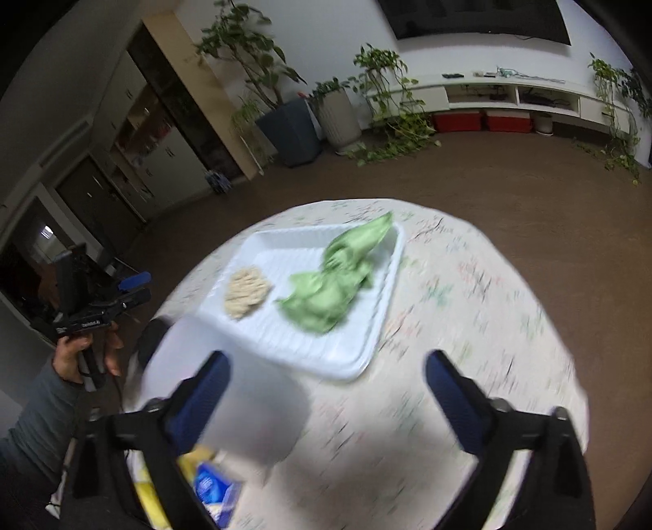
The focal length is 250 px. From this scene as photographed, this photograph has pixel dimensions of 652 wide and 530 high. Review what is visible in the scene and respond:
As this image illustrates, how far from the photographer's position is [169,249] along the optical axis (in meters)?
2.219

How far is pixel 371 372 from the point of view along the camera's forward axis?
22.5 cm

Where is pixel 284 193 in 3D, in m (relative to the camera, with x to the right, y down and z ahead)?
(-0.303, -0.643, 1.701)

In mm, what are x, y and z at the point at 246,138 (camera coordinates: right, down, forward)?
(-775, -1394, 2032)

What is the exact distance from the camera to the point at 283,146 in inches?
69.86

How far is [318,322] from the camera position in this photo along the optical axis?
264mm

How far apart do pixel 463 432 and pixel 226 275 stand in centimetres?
39.1

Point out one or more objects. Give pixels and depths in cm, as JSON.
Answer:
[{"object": "tablecloth", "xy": [469, 310], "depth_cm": 21.8}]

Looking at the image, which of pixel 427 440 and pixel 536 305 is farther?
pixel 536 305

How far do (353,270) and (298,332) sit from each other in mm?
100

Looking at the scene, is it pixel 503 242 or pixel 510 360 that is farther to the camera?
pixel 503 242

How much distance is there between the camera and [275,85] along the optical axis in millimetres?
1337

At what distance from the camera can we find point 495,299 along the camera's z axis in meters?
0.211

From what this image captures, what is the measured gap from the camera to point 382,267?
11.72 inches

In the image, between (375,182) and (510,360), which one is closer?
(510,360)

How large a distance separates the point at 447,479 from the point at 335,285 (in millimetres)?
209

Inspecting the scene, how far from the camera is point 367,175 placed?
4.585 ft

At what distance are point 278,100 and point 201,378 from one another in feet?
6.878
